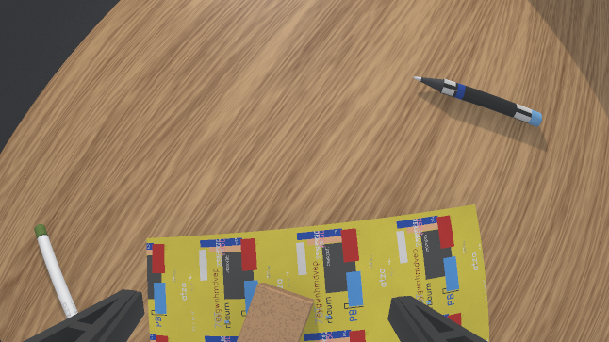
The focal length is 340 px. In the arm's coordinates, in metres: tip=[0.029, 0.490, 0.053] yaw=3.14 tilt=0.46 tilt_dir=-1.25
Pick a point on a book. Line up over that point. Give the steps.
Book: at (340, 287)
Where the gripper would land: (286, 297)
Offset right in the image ≈ 0.028 m
Offset up in the image ≈ 0.004 m
Image right, in the arm's axes = (cos(yaw), sin(yaw)) = (cos(3.14), sin(3.14)) = (-1.000, 0.002)
Image up, in the arm's axes = (-sin(yaw), cos(yaw)) = (-0.002, -1.000)
Move = offset right × image right + offset up × image up = 0.028 × (-1.000, 0.002) + 0.004 × (-0.002, -1.000) = (-0.028, -0.004) m
Goal = tip + move = (0.029, 0.490) + (-0.028, -0.004) = (0.001, 0.486) m
Distance to move = √((-0.028)² + (-0.004)²) = 0.028 m
Lined up to begin with (within 0.02 m)? 0.028 ≥ 0.02, so no
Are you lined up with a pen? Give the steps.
Pen: at (55, 271)
Where the gripper would land: (286, 297)
Offset right in the image ≈ -0.179 m
Offset up in the image ≈ 0.000 m
Image right, in the arm's axes = (cos(yaw), sin(yaw)) = (cos(3.14), sin(3.14)) = (-1.000, 0.002)
Image up, in the arm's axes = (-sin(yaw), cos(yaw)) = (-0.002, -1.000)
Move = offset right × image right + offset up × image up = -0.179 × (-1.000, 0.002) + 0.000 × (-0.002, -1.000) = (0.179, 0.000) m
Goal = tip + move = (0.029, 0.490) + (0.179, 0.000) = (0.208, 0.490) m
Distance to move = √(0.179² + 0.000²) = 0.179 m
Lined up (within 0.02 m)? 0.179 ≥ 0.02, so no
